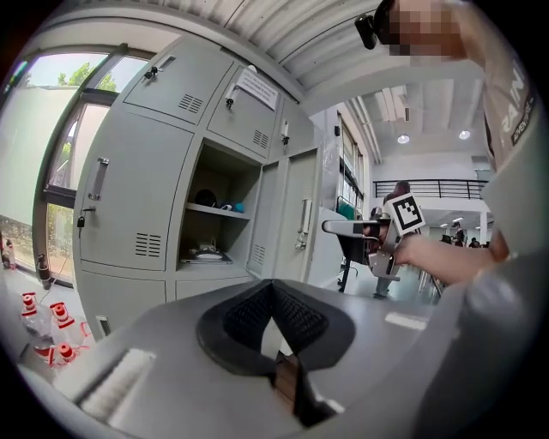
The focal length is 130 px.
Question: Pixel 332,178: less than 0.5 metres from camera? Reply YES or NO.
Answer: NO

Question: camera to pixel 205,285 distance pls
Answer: 0.370 metres

